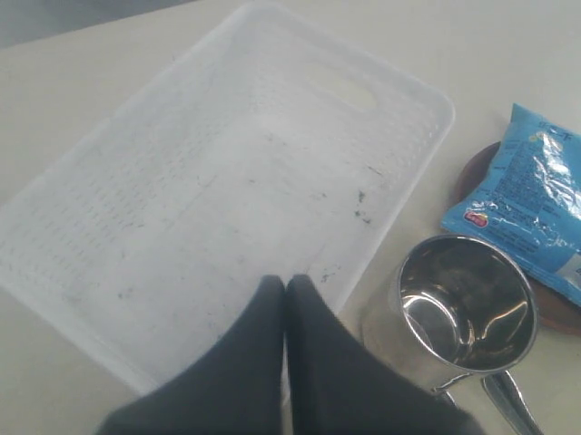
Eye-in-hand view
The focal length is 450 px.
| basket pixel | x=227, y=182 |
| farther item, the spot at pixel x=345, y=230 vs the spot at pixel x=404, y=37 | The spot at pixel x=404, y=37. |
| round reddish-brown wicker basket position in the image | No round reddish-brown wicker basket in view. |
